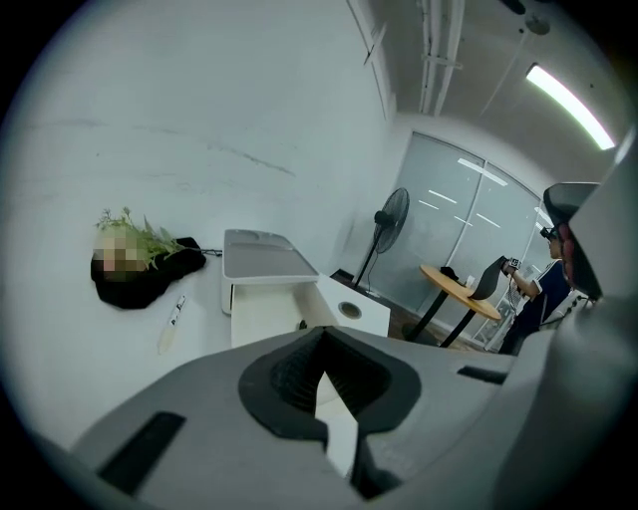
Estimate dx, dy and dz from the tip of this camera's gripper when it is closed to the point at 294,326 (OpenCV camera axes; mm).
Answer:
(-57, 88, 163)

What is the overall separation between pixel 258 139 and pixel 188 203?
12.39 inches

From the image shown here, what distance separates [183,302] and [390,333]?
6.089 ft

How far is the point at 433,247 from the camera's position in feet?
5.878

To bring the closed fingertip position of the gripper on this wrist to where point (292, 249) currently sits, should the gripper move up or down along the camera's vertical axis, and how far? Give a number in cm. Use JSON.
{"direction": "up", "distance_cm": 6.5}

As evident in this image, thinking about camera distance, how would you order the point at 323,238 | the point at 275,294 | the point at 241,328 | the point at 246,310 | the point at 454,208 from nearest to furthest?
the point at 241,328 → the point at 246,310 → the point at 275,294 → the point at 323,238 → the point at 454,208

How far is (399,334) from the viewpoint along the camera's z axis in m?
1.531

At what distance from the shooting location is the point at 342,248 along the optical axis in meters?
2.081

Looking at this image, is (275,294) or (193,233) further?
(193,233)

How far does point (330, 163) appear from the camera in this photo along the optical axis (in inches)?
34.76

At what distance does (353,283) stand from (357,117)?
210.1cm

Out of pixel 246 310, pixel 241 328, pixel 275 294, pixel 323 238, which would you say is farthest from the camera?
pixel 323 238

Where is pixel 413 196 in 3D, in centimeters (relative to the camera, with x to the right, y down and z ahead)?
(126.7, -77.3, 178.6)

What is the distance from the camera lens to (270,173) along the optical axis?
553 millimetres

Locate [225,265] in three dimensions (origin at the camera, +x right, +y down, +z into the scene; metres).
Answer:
(-0.177, 0.023, 0.256)

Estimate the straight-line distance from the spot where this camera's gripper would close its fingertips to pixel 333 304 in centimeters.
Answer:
30.1

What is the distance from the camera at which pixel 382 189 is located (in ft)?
6.332

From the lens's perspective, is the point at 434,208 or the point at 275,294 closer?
the point at 275,294

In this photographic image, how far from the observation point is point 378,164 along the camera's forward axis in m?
1.810

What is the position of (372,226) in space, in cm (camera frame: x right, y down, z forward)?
(76.1, -39.1, 210.1)

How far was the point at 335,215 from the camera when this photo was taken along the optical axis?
52.24 inches

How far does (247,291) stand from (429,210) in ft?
7.421

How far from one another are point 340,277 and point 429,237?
144.5 centimetres

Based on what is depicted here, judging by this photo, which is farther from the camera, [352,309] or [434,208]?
[434,208]

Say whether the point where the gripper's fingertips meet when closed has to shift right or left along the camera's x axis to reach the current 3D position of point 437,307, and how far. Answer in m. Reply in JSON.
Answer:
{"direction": "right", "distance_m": 1.174}

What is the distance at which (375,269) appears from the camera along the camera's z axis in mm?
2222

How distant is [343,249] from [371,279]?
0.668m
